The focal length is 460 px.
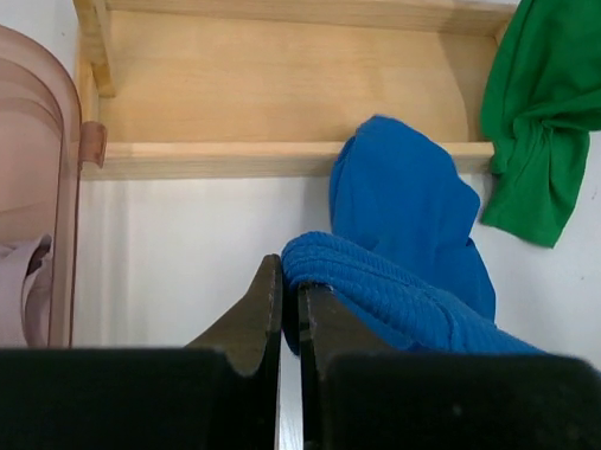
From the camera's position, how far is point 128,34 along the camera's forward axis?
52.9cm

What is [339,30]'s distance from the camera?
1.984 ft

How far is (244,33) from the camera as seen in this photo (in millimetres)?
567

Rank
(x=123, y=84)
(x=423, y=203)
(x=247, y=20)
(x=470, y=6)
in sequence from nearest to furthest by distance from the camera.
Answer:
(x=423, y=203) < (x=123, y=84) < (x=247, y=20) < (x=470, y=6)

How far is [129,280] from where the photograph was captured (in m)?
0.439

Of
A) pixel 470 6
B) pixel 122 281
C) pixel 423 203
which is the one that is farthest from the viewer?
pixel 470 6

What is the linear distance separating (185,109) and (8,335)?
0.285 metres

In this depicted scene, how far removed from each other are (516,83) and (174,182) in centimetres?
41.3

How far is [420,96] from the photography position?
596 mm

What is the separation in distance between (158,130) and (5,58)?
0.496 ft

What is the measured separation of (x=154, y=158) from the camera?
44.2cm

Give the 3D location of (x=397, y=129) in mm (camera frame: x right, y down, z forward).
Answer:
(101, -99, 475)

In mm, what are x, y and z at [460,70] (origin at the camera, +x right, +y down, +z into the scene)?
(221, -214, 630)

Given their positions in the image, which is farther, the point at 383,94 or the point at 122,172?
the point at 383,94

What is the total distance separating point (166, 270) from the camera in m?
0.450

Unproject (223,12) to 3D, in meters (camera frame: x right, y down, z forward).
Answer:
(-0.095, -0.263, 0.562)

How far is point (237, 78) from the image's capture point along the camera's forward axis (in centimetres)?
54.2

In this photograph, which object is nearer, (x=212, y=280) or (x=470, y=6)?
(x=212, y=280)

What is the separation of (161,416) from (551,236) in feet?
2.001

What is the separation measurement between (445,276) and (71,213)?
1.158ft

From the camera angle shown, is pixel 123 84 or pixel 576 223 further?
pixel 576 223

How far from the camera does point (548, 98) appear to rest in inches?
20.60

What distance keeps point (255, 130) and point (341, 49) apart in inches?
6.95
